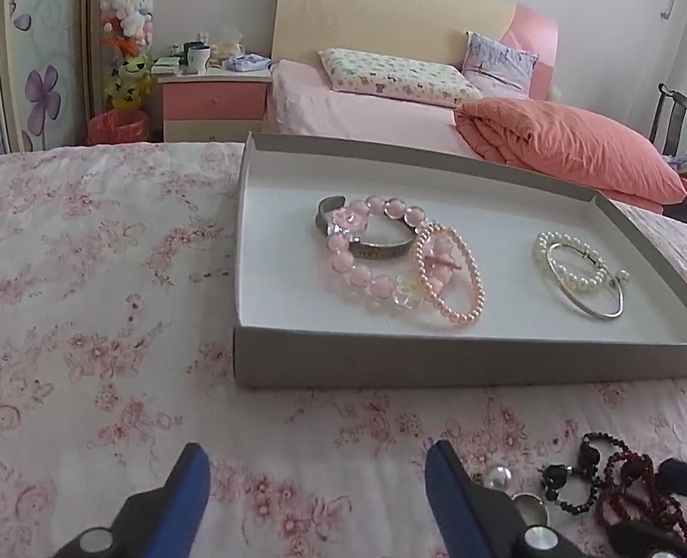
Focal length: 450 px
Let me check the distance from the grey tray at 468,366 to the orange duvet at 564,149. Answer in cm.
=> Around 117.6cm, point to point.
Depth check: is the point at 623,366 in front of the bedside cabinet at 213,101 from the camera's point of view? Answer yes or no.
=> yes
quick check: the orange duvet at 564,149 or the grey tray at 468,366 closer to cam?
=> The closer one is the grey tray.
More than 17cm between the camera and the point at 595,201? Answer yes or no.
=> yes
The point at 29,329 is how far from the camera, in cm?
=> Roughly 18.2cm from the viewpoint.
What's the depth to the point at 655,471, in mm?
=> 175mm or so.
